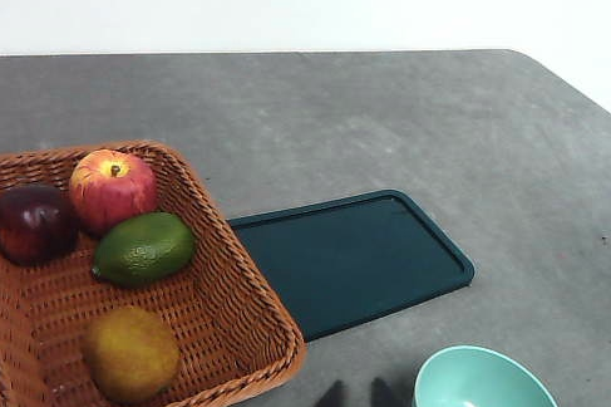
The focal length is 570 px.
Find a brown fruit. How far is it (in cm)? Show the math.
Position in the image: (131, 353)
Opposite edges: (113, 309), (151, 397)
Span in pixels = sqrt((151 - 113)^2 + (397 - 309)^2) = 96 px
True span ≈ 6.7 cm
Distance from the camera = focal length * true span / span in pixels = 570 * 6.7 / 96 = 39.8 cm
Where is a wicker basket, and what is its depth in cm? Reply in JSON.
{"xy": [246, 336], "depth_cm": 45.0}
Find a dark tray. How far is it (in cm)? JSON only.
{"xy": [348, 259], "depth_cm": 59.2}
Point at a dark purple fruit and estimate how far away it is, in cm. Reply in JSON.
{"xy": [33, 222], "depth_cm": 43.9}
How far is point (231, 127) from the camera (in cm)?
72.2
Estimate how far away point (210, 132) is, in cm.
70.1
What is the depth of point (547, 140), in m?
0.945
